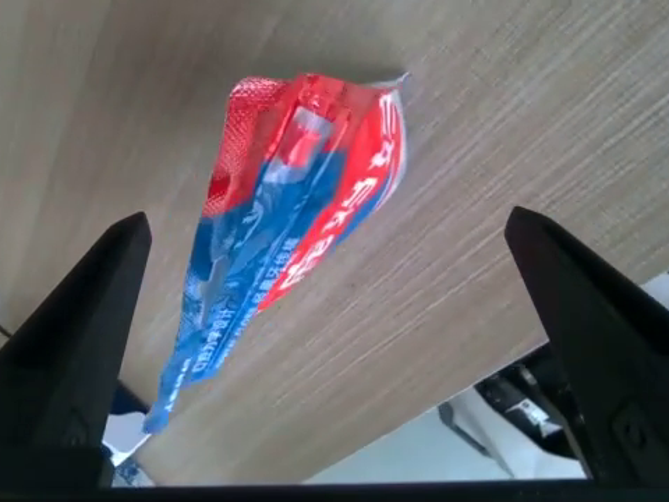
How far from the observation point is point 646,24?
0.703 feet

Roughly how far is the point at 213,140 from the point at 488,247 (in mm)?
187

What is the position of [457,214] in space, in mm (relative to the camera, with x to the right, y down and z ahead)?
(71, -22, 272)

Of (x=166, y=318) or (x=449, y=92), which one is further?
(x=166, y=318)

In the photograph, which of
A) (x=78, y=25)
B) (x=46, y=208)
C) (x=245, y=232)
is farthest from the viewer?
(x=46, y=208)

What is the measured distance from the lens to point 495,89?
0.240m

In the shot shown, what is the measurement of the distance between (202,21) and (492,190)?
0.199m

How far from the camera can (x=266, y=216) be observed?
0.441 ft

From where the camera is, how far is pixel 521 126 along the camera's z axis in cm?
24.4

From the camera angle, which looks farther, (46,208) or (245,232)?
(46,208)

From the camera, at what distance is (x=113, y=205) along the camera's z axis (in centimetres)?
35.3

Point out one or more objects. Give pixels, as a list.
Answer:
- pouch (291, 209)

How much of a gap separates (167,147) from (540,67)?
0.235 m

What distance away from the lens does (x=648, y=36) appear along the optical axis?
0.707 feet

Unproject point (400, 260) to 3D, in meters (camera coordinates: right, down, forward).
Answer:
(0.042, 0.006, 0.295)

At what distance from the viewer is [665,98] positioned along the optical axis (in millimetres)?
223

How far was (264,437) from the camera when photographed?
40.9cm

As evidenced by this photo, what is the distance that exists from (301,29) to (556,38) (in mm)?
129
